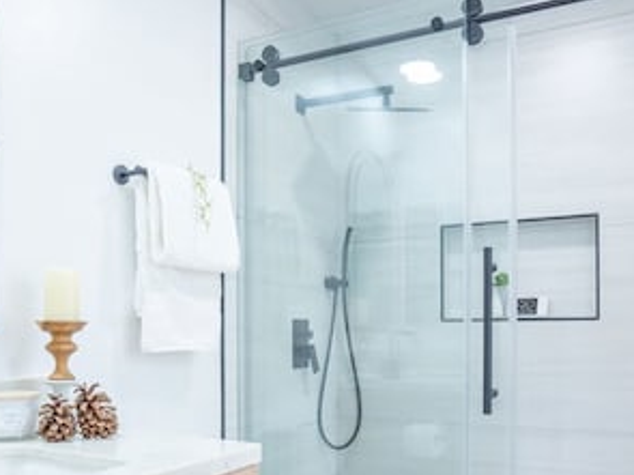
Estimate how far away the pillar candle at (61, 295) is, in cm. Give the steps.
Opposite edges: (61, 269), (61, 320)
Real span: about 10.9 cm
Span in pixels = 320 - 269 = 51 px
Focal length: about 670 px
Distance from the camera = focal length * real span / span in pixels = 670 * 10.9 / 51 = 143.2 cm
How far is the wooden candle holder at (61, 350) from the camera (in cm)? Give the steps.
Opposite edges: (61, 319), (61, 381)
Real span: about 13.4 cm
Span in pixels = 381 - 319 = 62 px
Distance from the camera = focal length * real span / span in pixels = 670 * 13.4 / 62 = 144.8 cm
